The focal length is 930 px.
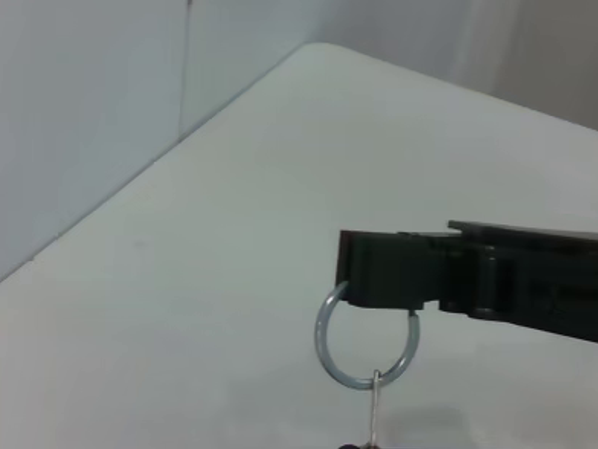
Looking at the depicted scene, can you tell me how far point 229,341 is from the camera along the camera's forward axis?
0.493 meters

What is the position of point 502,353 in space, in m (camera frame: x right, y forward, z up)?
(0.111, 0.519, -0.071)

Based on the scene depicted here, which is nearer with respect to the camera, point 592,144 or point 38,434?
point 38,434

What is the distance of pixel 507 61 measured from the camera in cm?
143.3

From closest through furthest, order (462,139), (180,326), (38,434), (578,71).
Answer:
(38,434), (180,326), (462,139), (578,71)

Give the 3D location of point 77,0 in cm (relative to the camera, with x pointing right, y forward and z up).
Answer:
(-11.0, 45.7, 11.1)

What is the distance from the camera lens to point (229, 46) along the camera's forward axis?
639 millimetres

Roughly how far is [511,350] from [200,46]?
10.63 inches

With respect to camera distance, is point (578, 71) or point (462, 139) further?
point (578, 71)

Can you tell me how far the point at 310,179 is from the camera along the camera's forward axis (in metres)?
0.626

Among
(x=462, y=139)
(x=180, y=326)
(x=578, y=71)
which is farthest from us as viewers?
(x=578, y=71)

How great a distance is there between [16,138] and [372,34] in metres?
0.521

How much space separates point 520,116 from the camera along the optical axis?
73.6 cm

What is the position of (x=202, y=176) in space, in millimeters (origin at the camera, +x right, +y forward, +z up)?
(-64, 610, 32)

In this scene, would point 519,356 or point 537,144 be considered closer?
point 519,356

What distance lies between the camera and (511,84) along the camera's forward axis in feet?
4.754

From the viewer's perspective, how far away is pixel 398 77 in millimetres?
762

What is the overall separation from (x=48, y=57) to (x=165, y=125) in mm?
154

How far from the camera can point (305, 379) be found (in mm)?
480

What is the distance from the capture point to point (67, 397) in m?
0.446

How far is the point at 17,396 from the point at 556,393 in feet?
0.910

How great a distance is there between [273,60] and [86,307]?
304 millimetres

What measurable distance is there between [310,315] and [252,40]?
0.240 m
